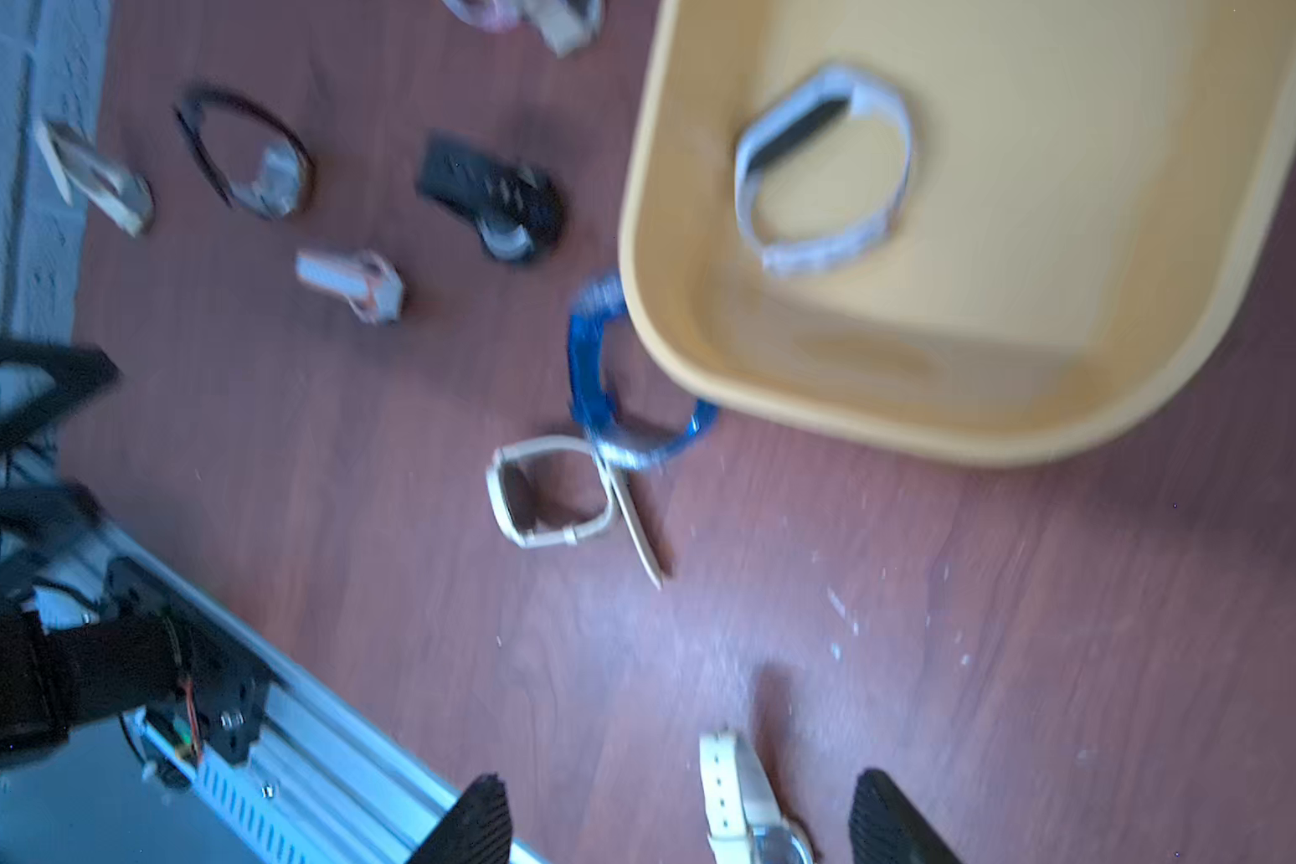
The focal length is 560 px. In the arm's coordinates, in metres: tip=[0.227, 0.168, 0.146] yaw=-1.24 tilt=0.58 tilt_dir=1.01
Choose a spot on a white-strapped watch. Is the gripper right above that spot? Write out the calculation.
White-strapped watch: at (802, 127)
Where the gripper would land: (827, 615)
Offset right in the picture: about -0.009 m
Offset up in the picture: about 0.176 m
Picture right, in the arm's axes = (cos(yaw), sin(yaw)) = (cos(-1.24), sin(-1.24)) = (0.325, -0.946)
Picture up, in the arm's axes = (-sin(yaw), cos(yaw)) = (0.946, 0.325)
Move = offset right * picture right + offset up * picture up = -0.009 * (0.325, -0.946) + 0.176 * (0.946, 0.325) = (0.164, 0.066) m
Goal = tip + move = (0.227, 0.168) + (0.164, 0.066) = (0.391, 0.234) m
Length of the move = sqrt(0.164^2 + 0.066^2) = 0.177 m
Lined up (within 0.02 m)? 0.177 >= 0.02, so no
